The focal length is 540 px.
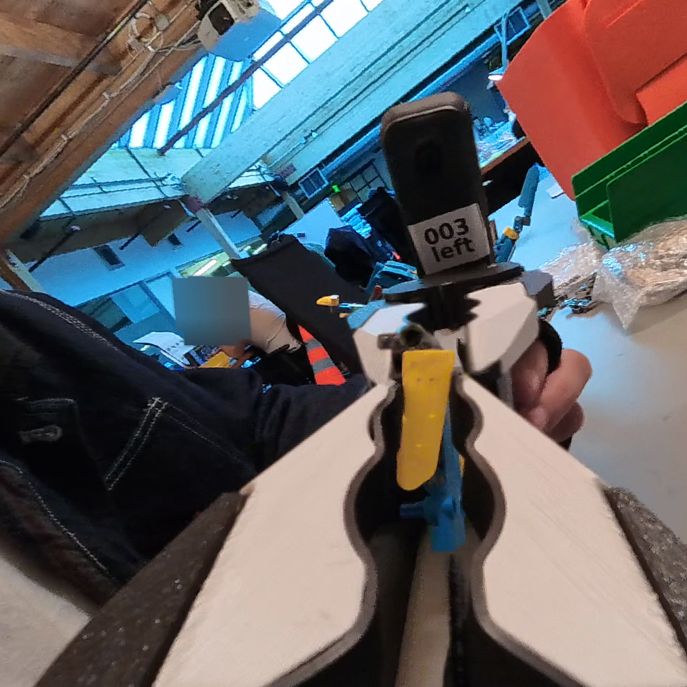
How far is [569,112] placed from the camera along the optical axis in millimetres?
786

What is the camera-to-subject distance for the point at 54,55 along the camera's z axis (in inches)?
182.43

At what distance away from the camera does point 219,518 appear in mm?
89

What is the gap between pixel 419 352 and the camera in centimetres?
14.4

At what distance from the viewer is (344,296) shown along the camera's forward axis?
1621 millimetres

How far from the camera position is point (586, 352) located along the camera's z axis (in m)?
0.482

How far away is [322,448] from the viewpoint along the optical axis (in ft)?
0.347

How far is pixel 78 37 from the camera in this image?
5.046 m

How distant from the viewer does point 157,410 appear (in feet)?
1.433
